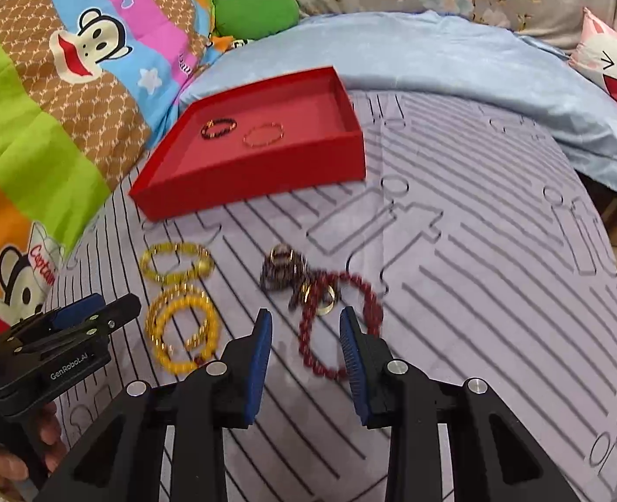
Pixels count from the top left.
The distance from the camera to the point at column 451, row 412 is 6.4 centimeters.
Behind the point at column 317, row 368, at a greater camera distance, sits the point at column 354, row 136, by 4.9 centimeters.
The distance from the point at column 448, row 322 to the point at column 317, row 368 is 8.7 centimeters.
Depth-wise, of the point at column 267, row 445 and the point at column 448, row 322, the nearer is the point at column 267, row 445.
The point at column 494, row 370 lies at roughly 12.5 centimeters from the camera.
